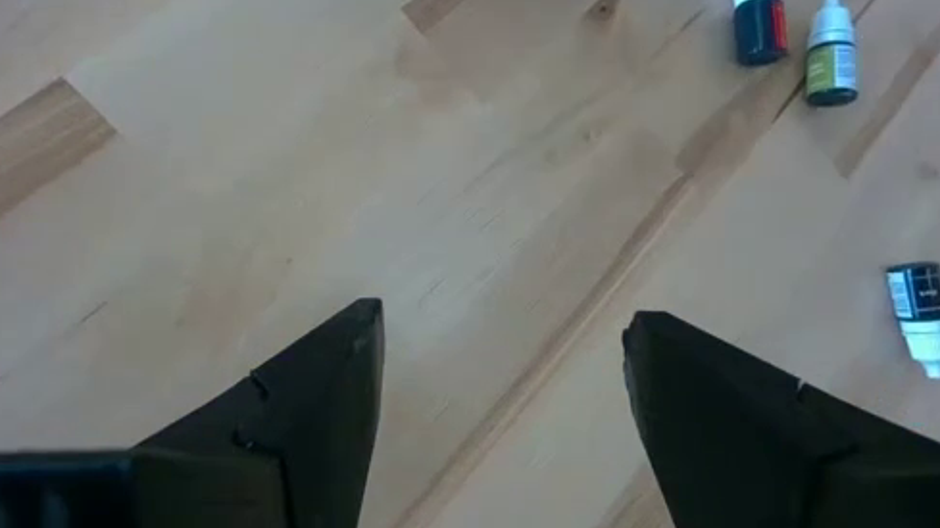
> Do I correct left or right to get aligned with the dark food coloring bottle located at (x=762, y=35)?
right
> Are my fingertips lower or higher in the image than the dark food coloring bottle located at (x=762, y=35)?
lower
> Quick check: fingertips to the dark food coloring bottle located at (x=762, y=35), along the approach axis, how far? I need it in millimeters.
approximately 160 mm
